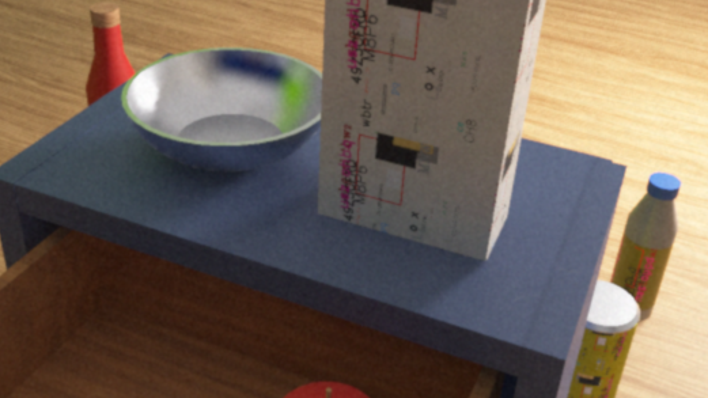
Seen from the camera, the bottle at (648, 242) lies at a depth of 85.0 cm.
From the lens, the surface at (443, 203) is about 41.9 cm away.
The estimated depth of the bowl at (226, 106) from the camera is 52.9 cm.
